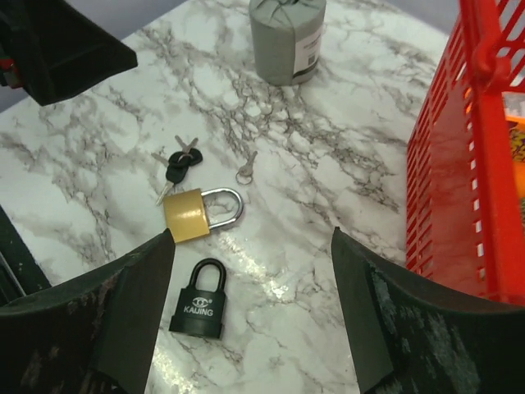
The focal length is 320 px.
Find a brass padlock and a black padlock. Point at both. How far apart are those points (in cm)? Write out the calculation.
Brass padlock: pixel (186, 219), depth ~ 40.2 cm
Black padlock: pixel (198, 318), depth ~ 34.3 cm
Offset across the image ~ 10.5 cm
Depth offset = 40.2 - 34.3 = 5.9 cm
Distance = sqrt(offset across the image**2 + depth offset**2) = sqrt(10.5**2 + 5.9**2) = 12.0 cm
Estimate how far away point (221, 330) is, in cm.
36.1
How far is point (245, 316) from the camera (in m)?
0.37
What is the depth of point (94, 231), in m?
0.42
